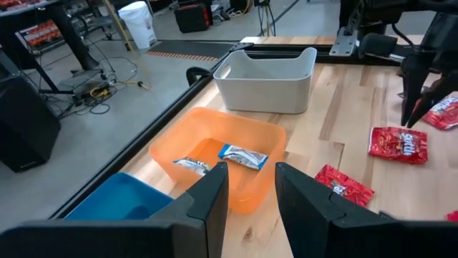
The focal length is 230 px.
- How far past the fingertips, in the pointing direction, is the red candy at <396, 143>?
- Approx. 21.8cm.
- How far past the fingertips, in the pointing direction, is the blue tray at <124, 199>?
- Approx. 19.1cm.
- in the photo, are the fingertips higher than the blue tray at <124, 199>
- Yes.
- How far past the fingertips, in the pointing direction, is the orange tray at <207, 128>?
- Approx. 32.0cm.
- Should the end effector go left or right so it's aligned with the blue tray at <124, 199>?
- Left.
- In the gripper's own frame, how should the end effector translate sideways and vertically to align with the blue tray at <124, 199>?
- Left 16.9cm and down 15.8cm.
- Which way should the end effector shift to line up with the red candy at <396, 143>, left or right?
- Right.
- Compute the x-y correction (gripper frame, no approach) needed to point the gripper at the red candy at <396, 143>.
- Right 23.5cm and down 7.8cm.
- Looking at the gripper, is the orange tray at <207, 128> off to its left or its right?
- Left.
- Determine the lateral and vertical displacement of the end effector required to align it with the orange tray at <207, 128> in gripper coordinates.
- Left 5.5cm and down 9.1cm.
